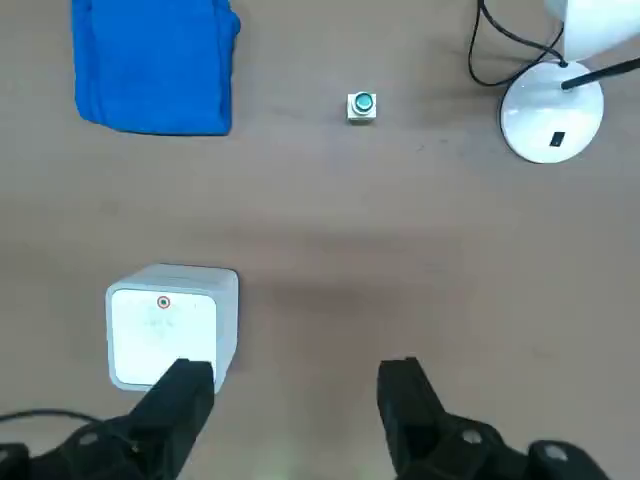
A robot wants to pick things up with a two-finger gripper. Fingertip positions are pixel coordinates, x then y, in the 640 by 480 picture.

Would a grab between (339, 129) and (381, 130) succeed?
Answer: No

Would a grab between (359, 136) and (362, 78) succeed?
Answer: Yes

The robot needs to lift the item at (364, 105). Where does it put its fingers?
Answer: [[340, 107], [382, 108]]

